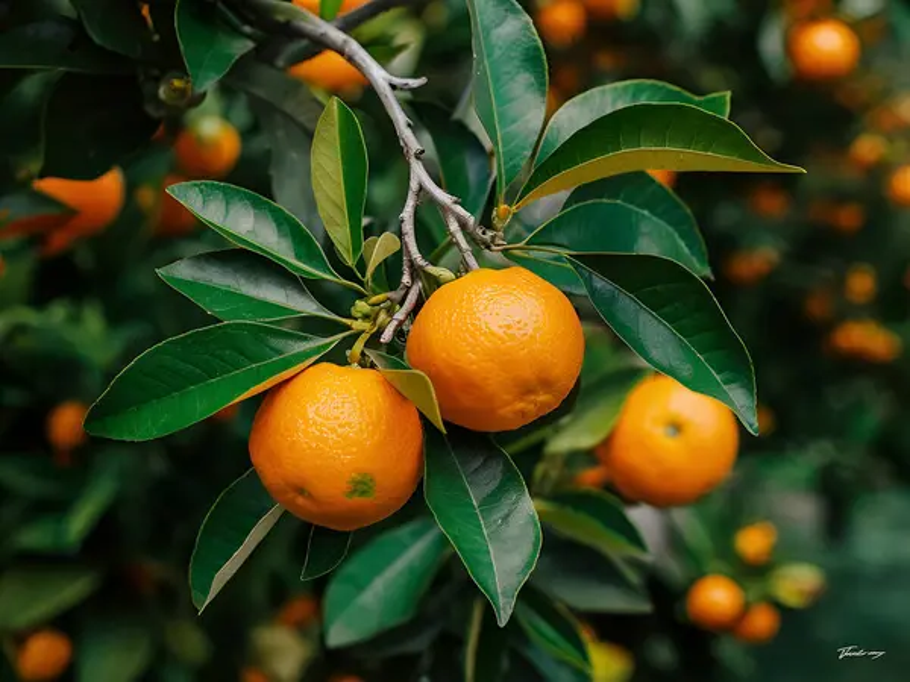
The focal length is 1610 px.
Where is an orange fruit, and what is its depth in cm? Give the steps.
Pixel: (498, 347)
Opposite edges: (408, 350), (583, 346)
Size in the image = sqrt((583 - 408)**2 + (350 - 346)**2) = 175 px
True size ~ 5.9 cm
Depth = focal length * true size / size in the image = 1610 * 5.9 / 175 = 54.3 cm
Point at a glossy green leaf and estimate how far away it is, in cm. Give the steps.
Pixel: (648, 149)
Opposite edges: (533, 173), (797, 167)
Size in the image = sqrt((797 - 533)**2 + (173 - 167)**2) = 264 px
True size ~ 9.1 cm
Depth = focal length * true size / size in the image = 1610 * 9.1 / 264 = 55.5 cm
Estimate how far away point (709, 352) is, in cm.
56.7
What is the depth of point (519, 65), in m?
0.627
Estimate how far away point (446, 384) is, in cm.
54.6
